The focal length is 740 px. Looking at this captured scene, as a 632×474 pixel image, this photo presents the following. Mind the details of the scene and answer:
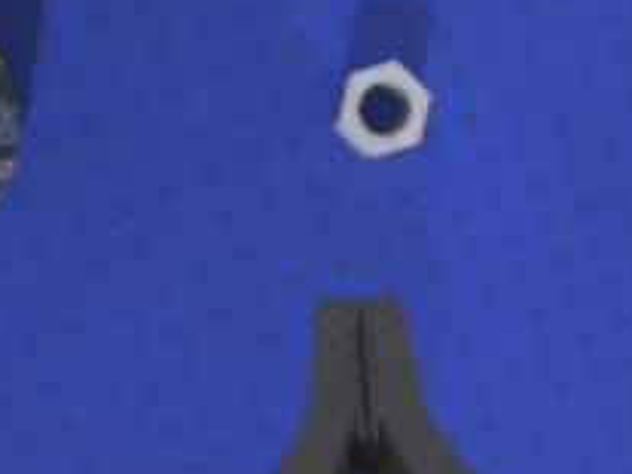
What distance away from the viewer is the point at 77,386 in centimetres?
17.5

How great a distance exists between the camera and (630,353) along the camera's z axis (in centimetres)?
20.0

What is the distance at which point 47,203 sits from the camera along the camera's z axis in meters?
0.167

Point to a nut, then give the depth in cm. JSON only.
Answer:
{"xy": [404, 99], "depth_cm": 17.3}

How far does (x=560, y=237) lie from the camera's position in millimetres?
192

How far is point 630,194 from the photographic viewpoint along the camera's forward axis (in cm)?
19.4
